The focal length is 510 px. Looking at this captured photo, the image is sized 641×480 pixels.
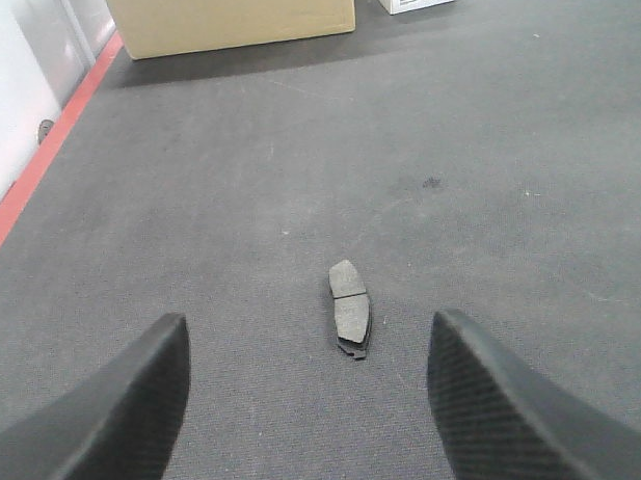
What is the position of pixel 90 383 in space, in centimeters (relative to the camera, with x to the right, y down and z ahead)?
(-3.8, 2.4, 8.6)

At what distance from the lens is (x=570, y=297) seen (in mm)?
470

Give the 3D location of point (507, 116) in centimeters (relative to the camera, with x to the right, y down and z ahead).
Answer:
(25.2, -16.7, 69.4)

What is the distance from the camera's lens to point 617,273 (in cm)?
48.1

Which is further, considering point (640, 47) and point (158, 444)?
point (640, 47)

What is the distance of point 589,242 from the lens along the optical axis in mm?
513

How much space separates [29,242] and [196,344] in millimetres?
301

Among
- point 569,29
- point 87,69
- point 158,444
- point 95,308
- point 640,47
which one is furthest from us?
point 87,69

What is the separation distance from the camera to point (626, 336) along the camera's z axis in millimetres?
434

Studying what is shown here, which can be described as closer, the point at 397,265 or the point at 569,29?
the point at 397,265

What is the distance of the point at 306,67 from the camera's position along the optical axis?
2.928 feet

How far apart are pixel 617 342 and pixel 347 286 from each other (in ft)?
0.755

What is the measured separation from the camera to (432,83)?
0.788 m

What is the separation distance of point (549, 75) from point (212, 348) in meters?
0.620

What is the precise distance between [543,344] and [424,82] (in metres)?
0.487

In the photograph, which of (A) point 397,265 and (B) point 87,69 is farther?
(B) point 87,69

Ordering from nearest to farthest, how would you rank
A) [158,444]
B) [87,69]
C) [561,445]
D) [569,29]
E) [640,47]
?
[561,445]
[158,444]
[640,47]
[569,29]
[87,69]

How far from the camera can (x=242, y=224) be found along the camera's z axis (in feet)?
1.994

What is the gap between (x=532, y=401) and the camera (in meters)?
0.082

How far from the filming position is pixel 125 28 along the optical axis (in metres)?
0.965

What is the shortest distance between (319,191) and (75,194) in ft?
1.122

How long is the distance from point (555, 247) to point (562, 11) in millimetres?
603

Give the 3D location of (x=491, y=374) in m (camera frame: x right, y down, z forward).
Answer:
(0.029, 0.023, 0.090)
